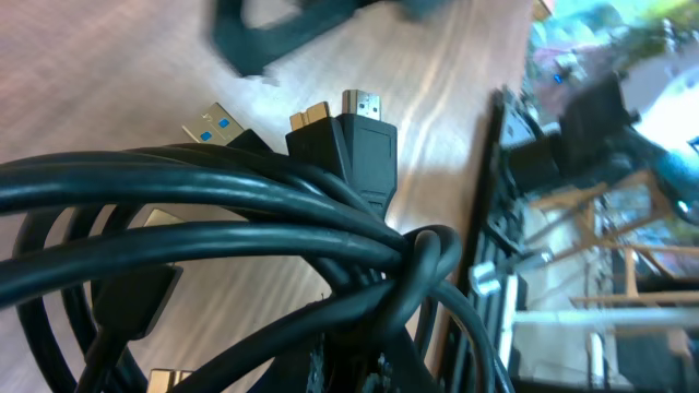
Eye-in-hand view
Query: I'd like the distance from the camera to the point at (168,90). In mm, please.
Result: about 237 millimeters
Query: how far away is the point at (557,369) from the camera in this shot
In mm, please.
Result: about 2157 millimeters
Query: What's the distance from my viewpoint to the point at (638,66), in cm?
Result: about 30.2 centimeters
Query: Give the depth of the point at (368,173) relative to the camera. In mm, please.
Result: about 108 millimeters
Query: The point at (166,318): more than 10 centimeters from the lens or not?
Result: yes
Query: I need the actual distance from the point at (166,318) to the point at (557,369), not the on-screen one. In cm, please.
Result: about 258.9 centimeters
